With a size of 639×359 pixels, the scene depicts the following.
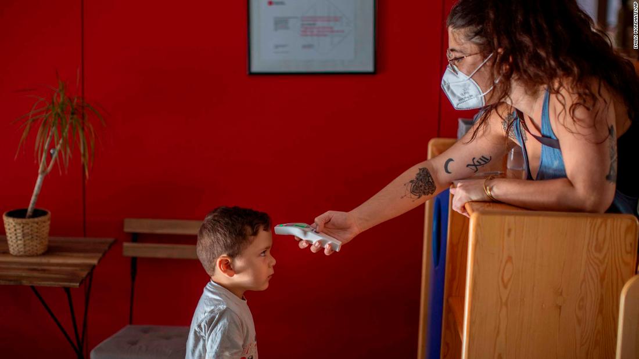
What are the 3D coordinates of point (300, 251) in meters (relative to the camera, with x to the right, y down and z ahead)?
(-0.09, 0.33, 3.15)

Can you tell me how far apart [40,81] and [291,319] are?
1587mm

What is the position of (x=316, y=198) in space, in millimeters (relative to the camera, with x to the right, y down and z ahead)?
(-12, 87, 3102)

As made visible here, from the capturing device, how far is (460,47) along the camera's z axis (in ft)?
5.96

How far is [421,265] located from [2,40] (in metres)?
2.15

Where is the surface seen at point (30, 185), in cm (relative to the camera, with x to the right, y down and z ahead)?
(-133, 3, 317)

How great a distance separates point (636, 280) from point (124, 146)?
2308 millimetres

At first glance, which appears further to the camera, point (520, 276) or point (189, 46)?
point (189, 46)

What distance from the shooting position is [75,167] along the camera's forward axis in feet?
10.4

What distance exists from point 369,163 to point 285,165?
38 centimetres

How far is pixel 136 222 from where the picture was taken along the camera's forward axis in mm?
3111

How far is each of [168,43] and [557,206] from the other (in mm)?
1979

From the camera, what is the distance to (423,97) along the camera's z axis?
2986 mm

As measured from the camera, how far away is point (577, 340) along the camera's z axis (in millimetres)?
1597

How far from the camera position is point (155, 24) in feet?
9.94

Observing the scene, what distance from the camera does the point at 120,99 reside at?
3082 mm

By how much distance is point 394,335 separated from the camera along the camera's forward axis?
3211 millimetres

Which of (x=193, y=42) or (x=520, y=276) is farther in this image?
(x=193, y=42)

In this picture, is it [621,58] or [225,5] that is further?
[225,5]

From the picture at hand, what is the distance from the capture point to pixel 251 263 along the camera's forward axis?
1979 millimetres

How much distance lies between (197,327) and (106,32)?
166cm
